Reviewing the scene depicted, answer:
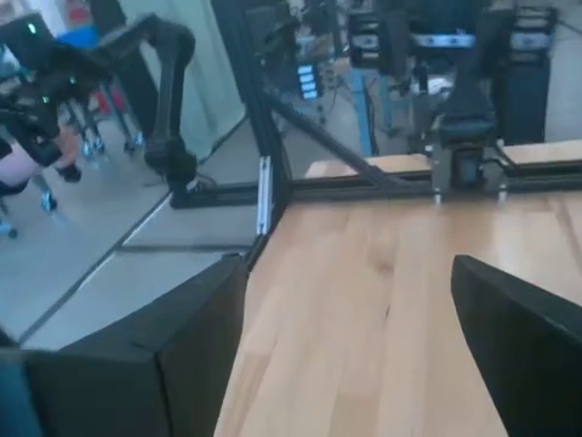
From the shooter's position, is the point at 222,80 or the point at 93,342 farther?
the point at 222,80

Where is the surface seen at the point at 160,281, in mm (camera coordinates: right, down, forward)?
(-687, 330, 2120)

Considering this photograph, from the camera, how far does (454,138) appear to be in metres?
0.639

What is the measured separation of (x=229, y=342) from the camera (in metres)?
0.101

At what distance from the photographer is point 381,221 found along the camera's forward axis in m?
0.689

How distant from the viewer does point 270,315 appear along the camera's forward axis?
563 mm

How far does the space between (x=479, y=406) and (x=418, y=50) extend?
0.362m

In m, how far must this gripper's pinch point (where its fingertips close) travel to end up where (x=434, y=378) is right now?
0.378

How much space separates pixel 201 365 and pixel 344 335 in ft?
1.456

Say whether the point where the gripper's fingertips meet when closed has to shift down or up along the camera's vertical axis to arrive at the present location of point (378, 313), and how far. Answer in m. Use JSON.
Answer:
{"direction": "down", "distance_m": 0.108}

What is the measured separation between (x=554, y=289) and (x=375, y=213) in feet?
1.025

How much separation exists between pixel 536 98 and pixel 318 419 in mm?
2355

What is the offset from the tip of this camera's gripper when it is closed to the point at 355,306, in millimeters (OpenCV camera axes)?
(73, 102, 428)

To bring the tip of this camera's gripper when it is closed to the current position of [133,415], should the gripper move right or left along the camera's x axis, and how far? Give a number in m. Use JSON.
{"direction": "left", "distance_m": 0.038}

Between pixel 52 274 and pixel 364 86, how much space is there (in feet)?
6.787

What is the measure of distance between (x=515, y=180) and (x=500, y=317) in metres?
0.684

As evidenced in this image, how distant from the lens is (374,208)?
0.728 meters

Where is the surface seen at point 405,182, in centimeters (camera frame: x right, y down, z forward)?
(21.3, -6.6, 72.3)

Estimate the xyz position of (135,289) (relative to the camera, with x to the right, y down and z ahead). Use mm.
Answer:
(-817, 373, 2111)

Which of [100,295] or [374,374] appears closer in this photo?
[374,374]

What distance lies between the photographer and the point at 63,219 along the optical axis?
3.020m

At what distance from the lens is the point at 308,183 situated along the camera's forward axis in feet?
2.732

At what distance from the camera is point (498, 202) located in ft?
2.138

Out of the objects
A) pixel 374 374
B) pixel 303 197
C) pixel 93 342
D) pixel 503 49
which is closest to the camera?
pixel 93 342

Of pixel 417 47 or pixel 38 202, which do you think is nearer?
pixel 417 47

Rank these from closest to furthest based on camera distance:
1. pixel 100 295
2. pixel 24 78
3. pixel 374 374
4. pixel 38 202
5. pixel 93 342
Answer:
pixel 93 342 < pixel 374 374 < pixel 24 78 < pixel 100 295 < pixel 38 202

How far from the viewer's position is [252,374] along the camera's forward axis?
19.18 inches
